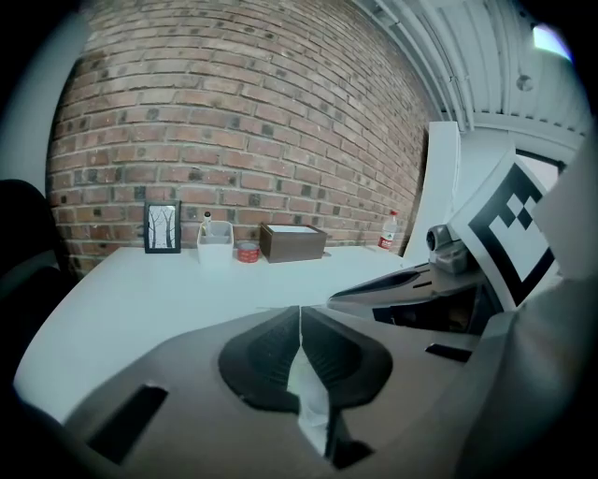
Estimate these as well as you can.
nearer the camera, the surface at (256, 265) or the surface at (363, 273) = The surface at (256, 265)
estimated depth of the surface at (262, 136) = 38.2 centimeters
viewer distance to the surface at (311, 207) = 55.8 centimeters
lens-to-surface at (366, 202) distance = 71.2 centimeters
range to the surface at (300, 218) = 55.0 centimeters
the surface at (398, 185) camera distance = 82.8 centimeters
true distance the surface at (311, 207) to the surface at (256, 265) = 31.6 centimeters
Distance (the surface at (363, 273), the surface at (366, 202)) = 44.1 centimeters
